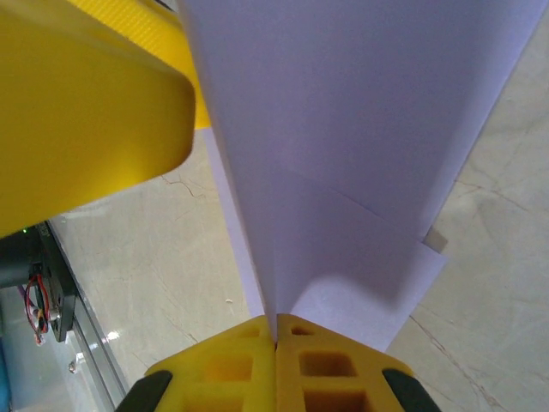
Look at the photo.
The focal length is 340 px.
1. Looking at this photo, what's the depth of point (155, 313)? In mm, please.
180
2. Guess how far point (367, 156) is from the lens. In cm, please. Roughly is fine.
9
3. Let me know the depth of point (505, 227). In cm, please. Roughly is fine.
7
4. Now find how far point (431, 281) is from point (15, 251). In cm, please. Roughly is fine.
37
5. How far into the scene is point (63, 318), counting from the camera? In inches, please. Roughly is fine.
11
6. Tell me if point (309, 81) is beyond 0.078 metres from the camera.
Yes
